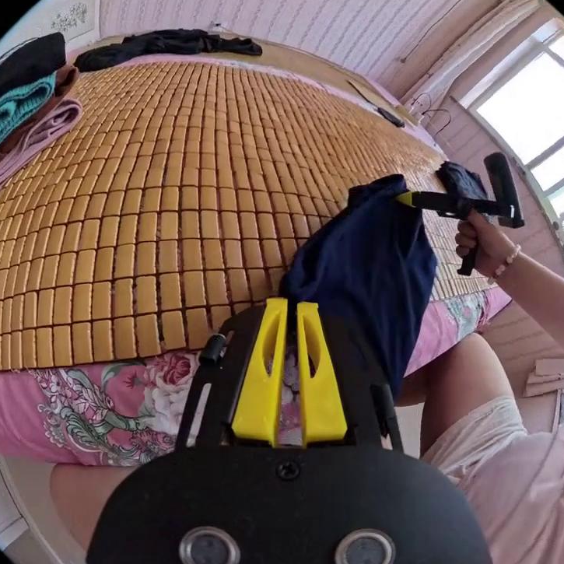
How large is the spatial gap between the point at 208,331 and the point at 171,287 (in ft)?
0.200

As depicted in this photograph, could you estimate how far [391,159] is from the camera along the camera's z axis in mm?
587

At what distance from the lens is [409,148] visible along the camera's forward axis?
29.40 inches

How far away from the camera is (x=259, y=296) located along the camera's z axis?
249mm

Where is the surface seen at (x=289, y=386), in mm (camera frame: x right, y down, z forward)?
(7, 110, 216)

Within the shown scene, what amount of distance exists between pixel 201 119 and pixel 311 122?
294 millimetres

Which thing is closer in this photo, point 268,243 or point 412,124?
point 268,243

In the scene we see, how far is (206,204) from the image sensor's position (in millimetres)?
268

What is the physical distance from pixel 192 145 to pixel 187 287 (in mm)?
253

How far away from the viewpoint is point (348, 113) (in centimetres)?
63.8

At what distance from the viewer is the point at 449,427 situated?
265 millimetres

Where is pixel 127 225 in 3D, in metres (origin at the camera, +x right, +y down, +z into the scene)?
(-0.186, -0.069, 0.223)

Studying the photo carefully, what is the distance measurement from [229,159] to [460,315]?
0.582 m

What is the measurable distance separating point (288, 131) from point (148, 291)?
44.1 cm

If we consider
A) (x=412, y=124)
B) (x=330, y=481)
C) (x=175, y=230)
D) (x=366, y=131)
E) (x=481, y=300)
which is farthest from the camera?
(x=412, y=124)

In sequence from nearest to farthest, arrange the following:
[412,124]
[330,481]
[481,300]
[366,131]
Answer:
[330,481] < [481,300] < [366,131] < [412,124]

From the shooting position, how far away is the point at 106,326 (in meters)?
0.177

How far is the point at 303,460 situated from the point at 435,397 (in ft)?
1.641

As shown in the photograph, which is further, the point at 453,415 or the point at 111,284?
the point at 453,415

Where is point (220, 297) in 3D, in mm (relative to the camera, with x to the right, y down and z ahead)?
(-66, 16, 230)

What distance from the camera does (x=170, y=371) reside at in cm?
18.5

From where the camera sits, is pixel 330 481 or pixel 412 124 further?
pixel 412 124

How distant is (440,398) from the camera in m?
0.344
